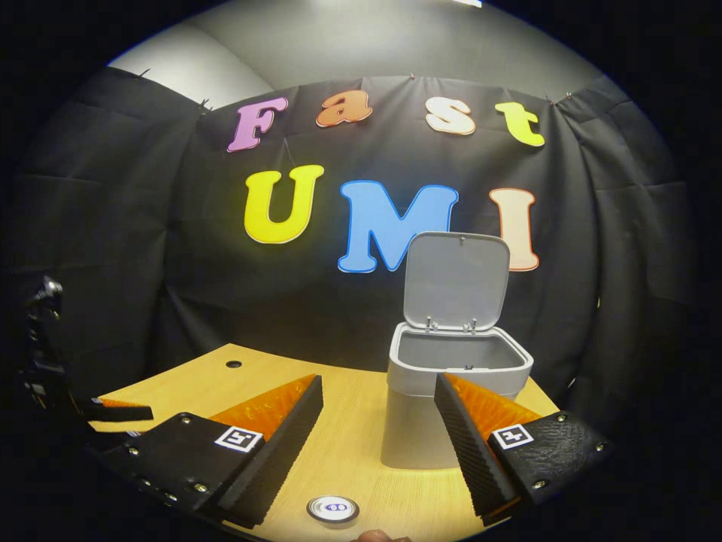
> Depth estimate for the desktop at (356, 452), please.
0.327 m
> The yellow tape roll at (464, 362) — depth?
I don't see a yellow tape roll.
> Where in the image do you see the garbage bin, and how far from the camera (in m)?
(423, 421), 0.247 m
